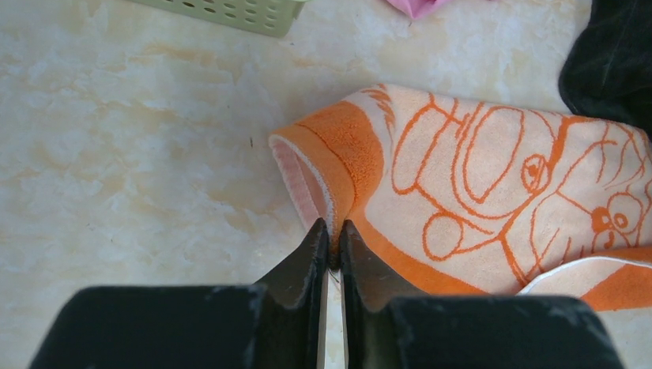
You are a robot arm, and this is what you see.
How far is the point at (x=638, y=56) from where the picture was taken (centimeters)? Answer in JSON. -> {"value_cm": 32.2}
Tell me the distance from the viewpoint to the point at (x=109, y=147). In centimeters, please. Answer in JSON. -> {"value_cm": 26.0}
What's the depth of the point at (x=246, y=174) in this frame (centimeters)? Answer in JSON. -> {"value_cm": 28.5}
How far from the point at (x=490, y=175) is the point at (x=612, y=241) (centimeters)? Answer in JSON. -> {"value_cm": 18.6}
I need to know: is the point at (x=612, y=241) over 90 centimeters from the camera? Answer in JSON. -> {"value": false}
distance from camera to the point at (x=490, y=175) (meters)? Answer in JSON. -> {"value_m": 0.327}
